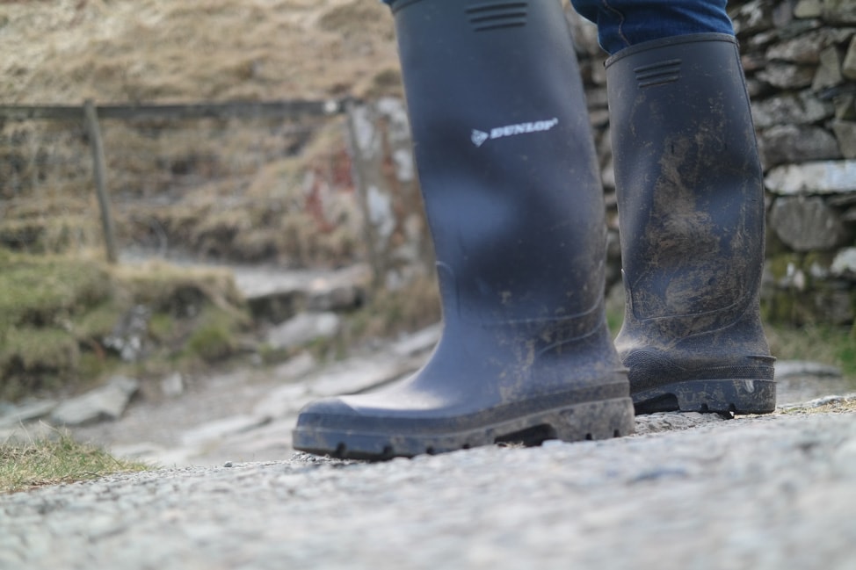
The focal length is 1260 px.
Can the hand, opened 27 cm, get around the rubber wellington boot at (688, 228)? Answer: yes
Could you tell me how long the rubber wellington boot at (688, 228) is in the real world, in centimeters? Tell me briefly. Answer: Somewhere around 35.3 cm.
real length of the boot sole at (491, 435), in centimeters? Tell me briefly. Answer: I make the boot sole at (491, 435) about 28.0 cm.
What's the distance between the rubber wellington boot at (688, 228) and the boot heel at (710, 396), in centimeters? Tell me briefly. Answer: Roughly 16.0 cm in a straight line.
